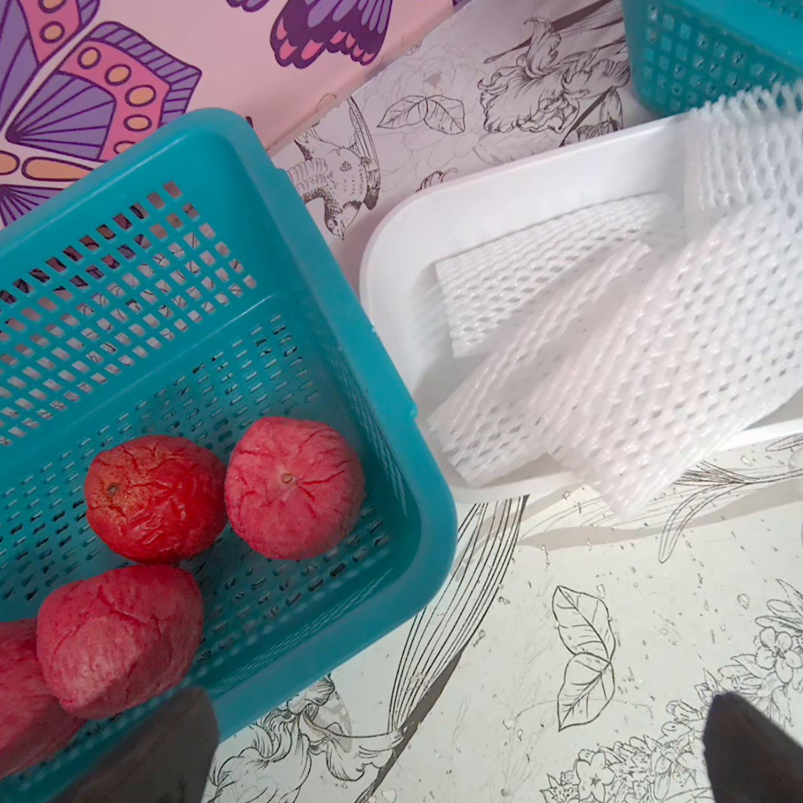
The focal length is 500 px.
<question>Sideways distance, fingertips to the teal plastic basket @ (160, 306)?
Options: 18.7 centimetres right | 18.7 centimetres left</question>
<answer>18.7 centimetres left</answer>
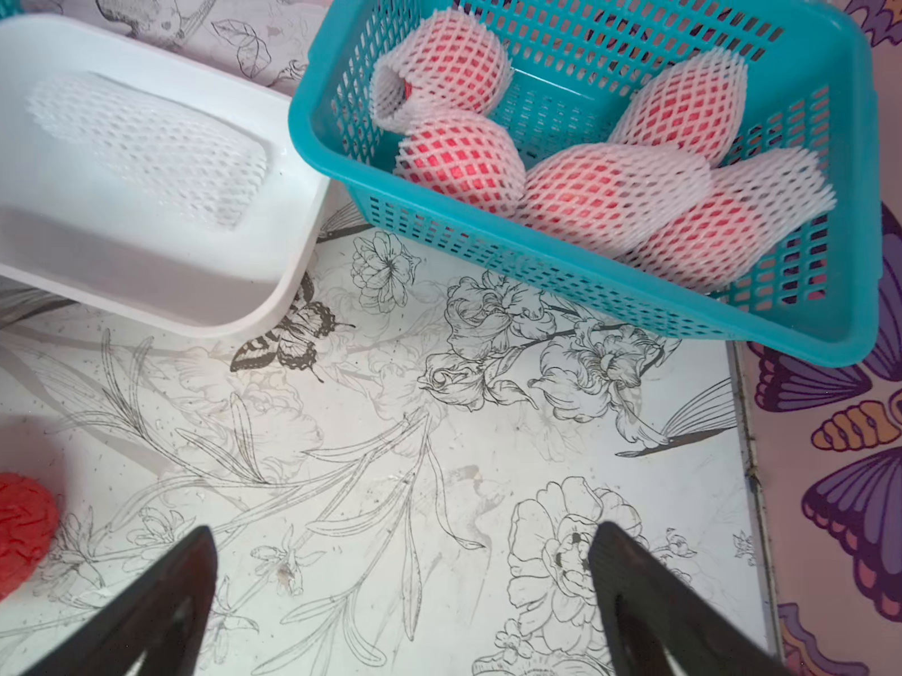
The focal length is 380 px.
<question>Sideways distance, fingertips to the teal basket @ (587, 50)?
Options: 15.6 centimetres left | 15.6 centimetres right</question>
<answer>15.6 centimetres right</answer>
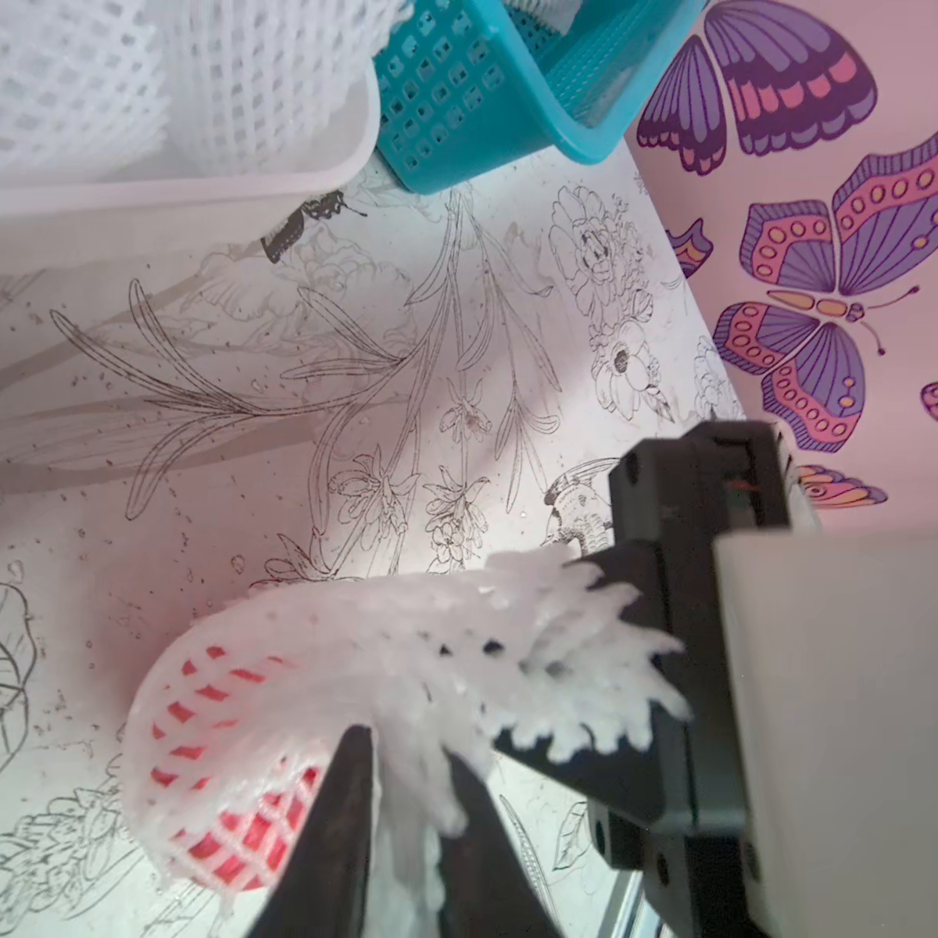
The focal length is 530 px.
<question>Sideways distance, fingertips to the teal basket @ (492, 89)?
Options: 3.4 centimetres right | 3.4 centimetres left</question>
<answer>3.4 centimetres right</answer>
